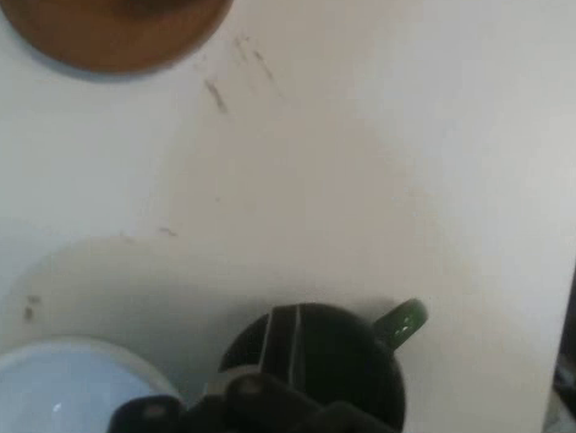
Depth of the white bowl at (45, 410) from the viewer? Measure in meters. Digits only.
Answer:
0.426
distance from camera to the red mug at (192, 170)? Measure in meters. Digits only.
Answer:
not in the image
I want to know how far the surface at (449, 204) is from the camera. Measure in meters. Digits only.
Answer:
0.438
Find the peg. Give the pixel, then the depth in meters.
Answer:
peg not visible
Distance from camera to the green mug at (327, 357): does it exceed 0.7 meters?
Answer:
no
